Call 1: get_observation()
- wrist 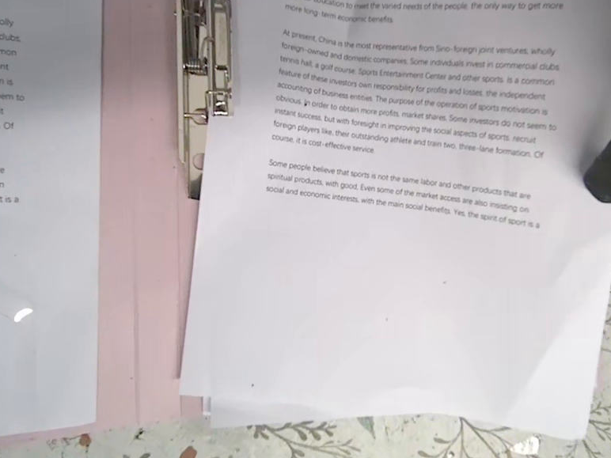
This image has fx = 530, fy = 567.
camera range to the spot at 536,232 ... 0.290 m.
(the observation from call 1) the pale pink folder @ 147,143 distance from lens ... 0.278 m.
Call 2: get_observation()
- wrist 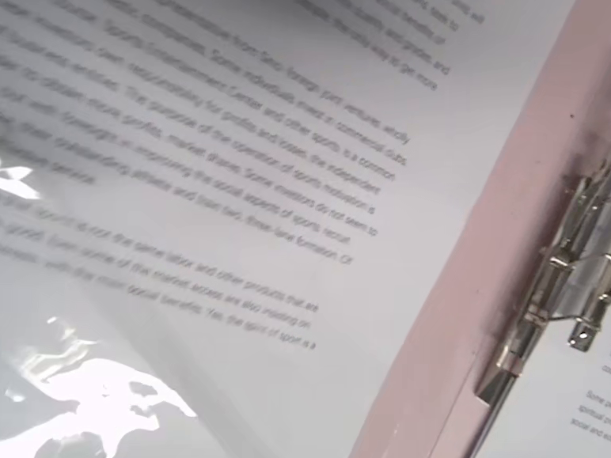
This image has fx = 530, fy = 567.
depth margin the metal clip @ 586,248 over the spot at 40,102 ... 0.056 m.
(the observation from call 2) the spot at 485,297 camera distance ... 0.213 m.
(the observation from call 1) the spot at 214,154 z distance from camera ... 0.279 m.
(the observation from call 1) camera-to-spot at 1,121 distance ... 0.258 m.
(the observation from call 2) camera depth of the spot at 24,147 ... 0.147 m.
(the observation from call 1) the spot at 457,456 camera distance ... 0.296 m.
